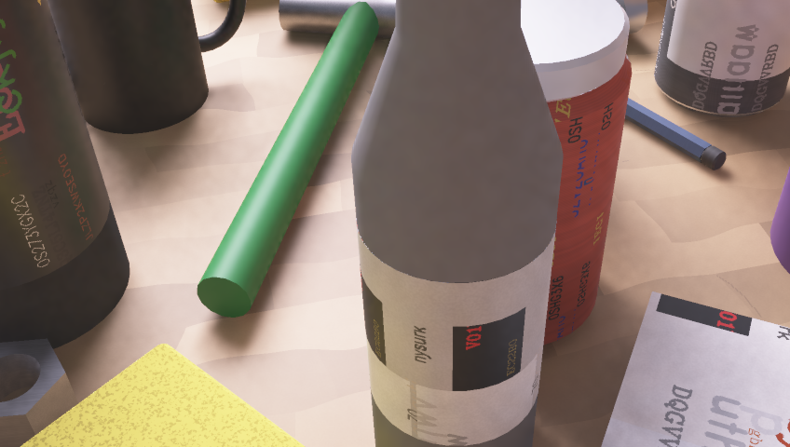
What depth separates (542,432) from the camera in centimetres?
34.4

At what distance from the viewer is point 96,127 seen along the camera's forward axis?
516mm

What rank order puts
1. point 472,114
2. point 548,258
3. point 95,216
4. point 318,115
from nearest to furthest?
point 472,114
point 548,258
point 95,216
point 318,115

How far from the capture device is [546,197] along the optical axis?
239 millimetres

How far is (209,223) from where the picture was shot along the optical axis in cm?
44.7

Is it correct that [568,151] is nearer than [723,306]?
Yes

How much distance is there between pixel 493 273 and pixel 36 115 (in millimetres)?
190

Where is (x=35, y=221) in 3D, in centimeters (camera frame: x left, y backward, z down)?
(14.1, -34.8, -0.1)

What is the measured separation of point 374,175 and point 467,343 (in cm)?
6.0

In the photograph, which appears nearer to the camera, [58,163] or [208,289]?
[58,163]

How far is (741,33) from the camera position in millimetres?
464

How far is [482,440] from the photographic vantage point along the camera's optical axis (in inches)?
11.54

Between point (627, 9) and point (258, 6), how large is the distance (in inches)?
9.98

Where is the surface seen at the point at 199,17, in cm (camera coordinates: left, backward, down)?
(13.6, -61.8, -14.4)

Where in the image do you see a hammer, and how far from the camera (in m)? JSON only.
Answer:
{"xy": [293, 147], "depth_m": 0.452}

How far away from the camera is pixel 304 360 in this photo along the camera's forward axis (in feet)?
1.23

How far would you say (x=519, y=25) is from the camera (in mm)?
221

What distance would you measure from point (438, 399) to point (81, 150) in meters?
0.18
